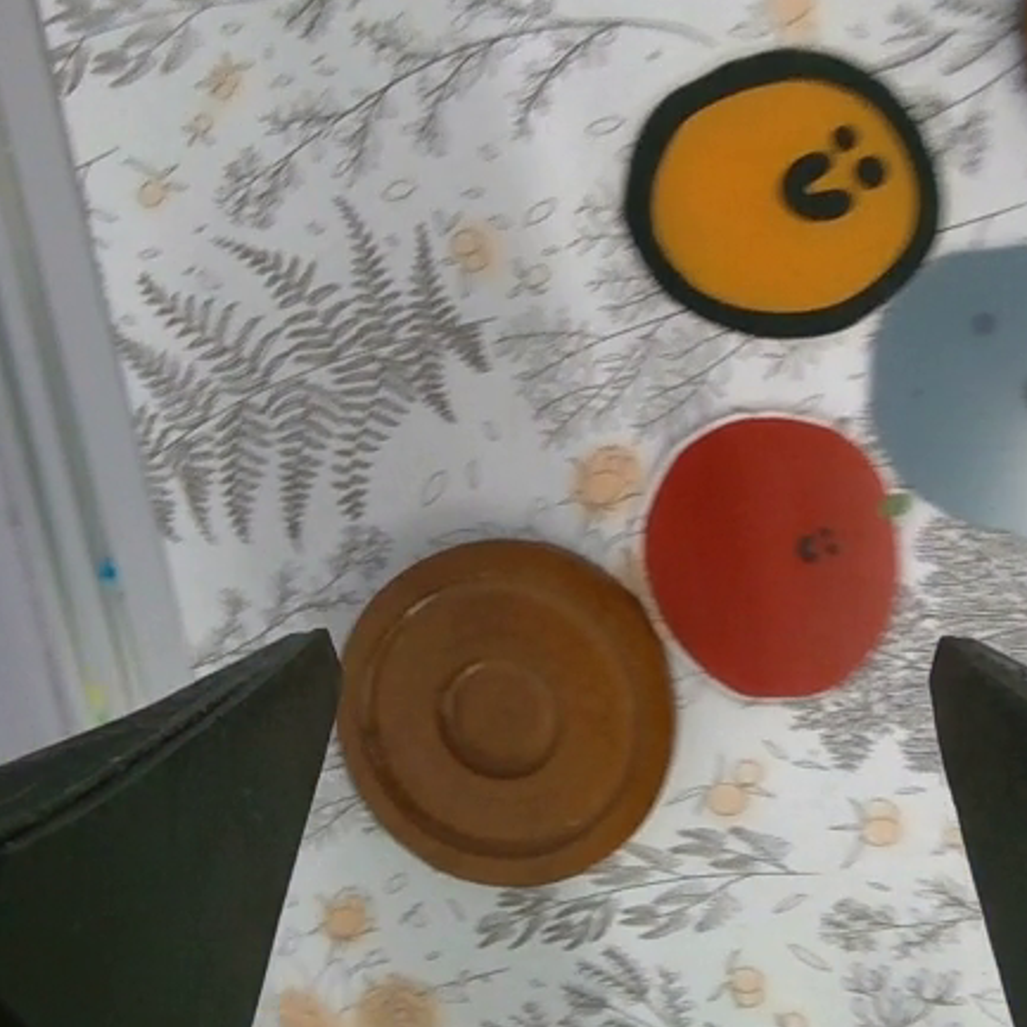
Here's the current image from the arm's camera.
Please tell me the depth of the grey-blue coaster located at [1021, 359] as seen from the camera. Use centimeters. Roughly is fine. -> roughly 29 cm
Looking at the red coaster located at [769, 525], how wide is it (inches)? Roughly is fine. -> roughly 3 in
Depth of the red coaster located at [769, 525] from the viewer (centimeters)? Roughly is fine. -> roughly 31 cm
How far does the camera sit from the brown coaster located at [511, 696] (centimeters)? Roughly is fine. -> roughly 32 cm
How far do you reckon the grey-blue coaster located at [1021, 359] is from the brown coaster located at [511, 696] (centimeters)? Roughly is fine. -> roughly 18 cm
